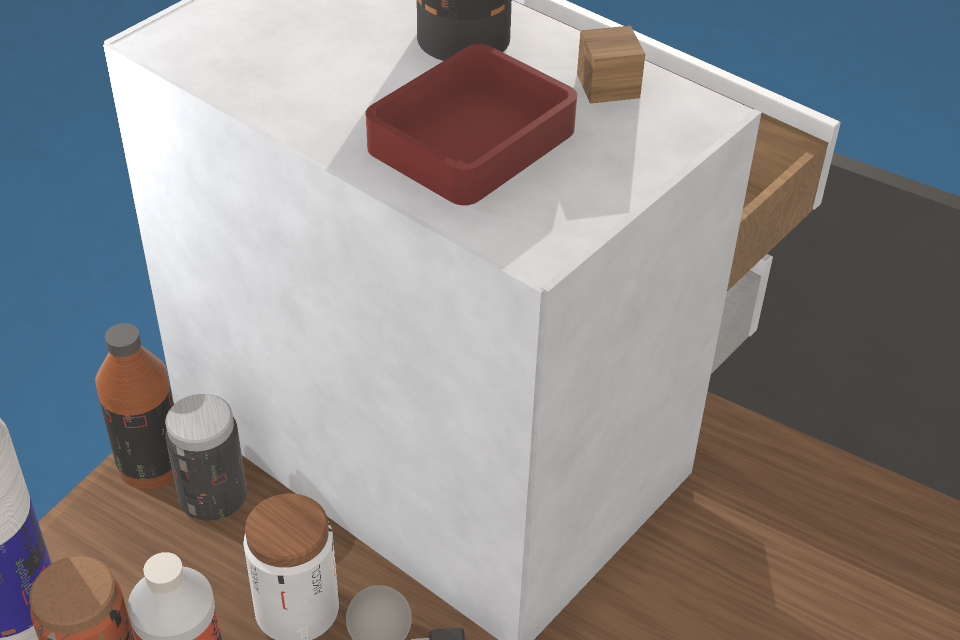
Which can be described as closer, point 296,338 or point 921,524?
point 296,338

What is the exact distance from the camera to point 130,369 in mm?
1249

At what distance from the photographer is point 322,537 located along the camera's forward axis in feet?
3.773

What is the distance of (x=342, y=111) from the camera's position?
41.77 inches

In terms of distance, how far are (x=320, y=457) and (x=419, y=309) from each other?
0.953 feet

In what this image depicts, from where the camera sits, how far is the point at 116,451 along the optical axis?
1315 millimetres

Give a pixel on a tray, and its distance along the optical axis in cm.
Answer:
(471, 123), 104.8 cm

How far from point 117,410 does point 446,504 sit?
0.327 metres

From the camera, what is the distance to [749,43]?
142.80 inches

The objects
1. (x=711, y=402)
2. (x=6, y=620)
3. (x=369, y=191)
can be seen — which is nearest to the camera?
(x=369, y=191)

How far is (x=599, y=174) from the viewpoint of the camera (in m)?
1.011

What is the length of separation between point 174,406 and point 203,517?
0.116 metres

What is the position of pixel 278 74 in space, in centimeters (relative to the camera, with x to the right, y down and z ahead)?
(-15.8, -19.3, 109.5)

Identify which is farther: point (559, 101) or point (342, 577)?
point (342, 577)

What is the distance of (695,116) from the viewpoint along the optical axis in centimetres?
106.5

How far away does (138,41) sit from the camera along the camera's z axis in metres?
1.124

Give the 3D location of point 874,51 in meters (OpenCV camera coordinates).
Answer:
(1.022, -0.695, 3.611)

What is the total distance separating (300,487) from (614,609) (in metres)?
0.317
